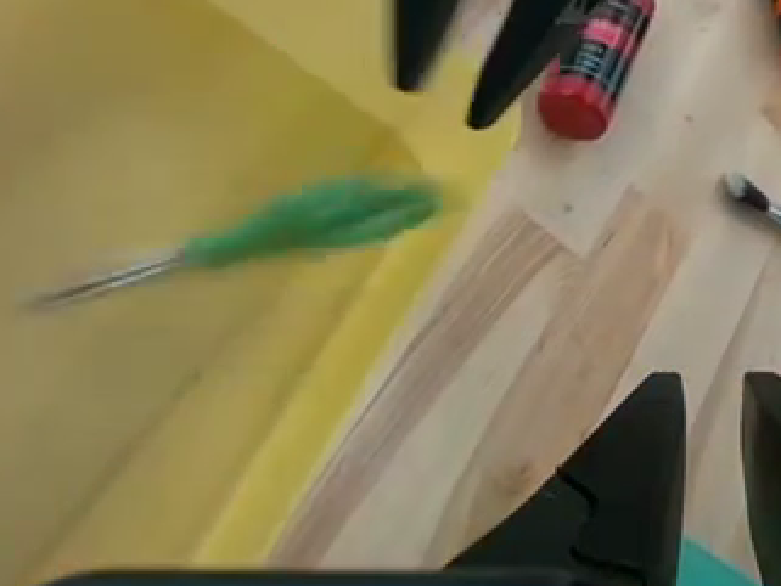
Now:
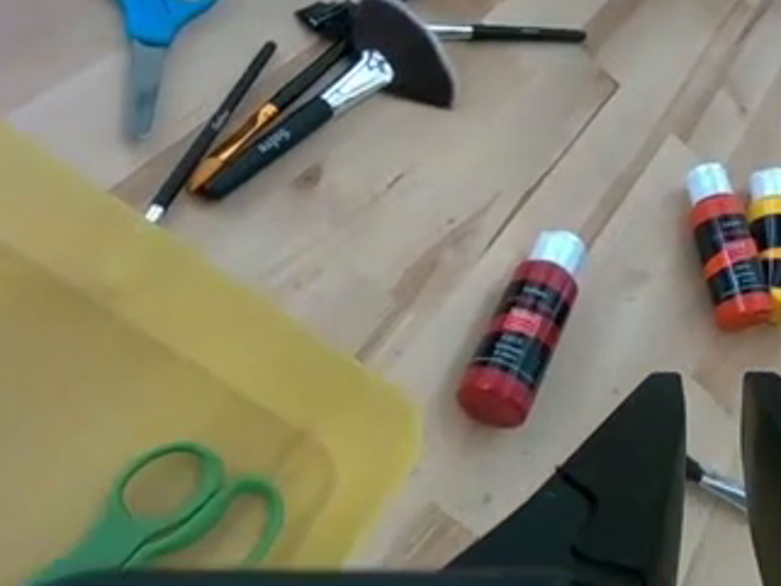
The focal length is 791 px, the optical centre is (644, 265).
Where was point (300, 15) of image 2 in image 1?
out of view
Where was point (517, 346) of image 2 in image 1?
[598, 56]
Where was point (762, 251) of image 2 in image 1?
out of view
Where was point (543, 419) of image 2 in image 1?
[618, 141]
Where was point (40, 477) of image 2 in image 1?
[151, 148]
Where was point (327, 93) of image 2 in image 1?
out of view
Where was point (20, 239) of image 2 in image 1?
out of view
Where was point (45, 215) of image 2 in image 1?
out of view
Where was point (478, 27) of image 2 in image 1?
out of view
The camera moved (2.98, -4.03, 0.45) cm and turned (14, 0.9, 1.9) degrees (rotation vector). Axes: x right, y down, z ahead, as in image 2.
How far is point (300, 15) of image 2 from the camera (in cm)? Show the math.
In image 1: out of view, so can't triangulate
Estimated depth ≈ 39.1 cm
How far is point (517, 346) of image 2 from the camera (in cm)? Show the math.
In image 1: (598, 56)
Lens distortion: small
With the camera's turn undone = (598, 56) rotated by (-14, -0.9, -1.9) degrees = (584, 256)
Shift in y = 256 − 346 = -90 px
Pixels from centre = 256 − 265 = -9 px
Depth = (focal length × move down − pixels from centre × move ahead) ÷ shift = (791 × (-4.03) − (-9) × 0.45) ÷ (-90) = (-3187.73 − (-4.05)) ÷ (-90) = -3183.68 ÷ (-90) = 35.4 cm
